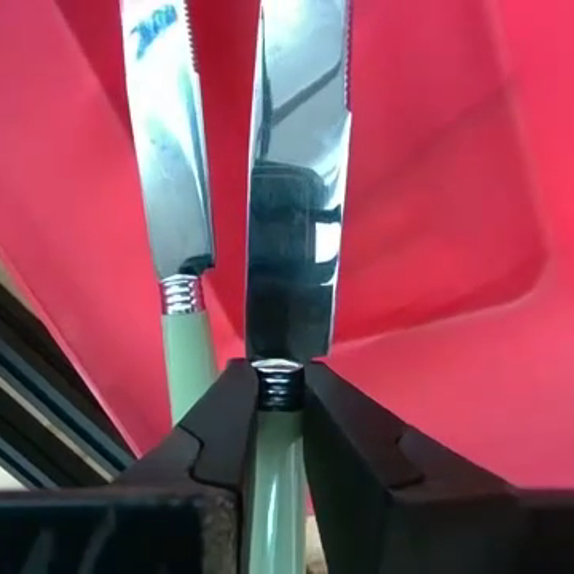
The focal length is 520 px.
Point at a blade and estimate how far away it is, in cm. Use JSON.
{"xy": [302, 110], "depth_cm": 9.6}
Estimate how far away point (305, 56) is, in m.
0.094
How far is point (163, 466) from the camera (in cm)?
6.3
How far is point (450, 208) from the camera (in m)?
0.153
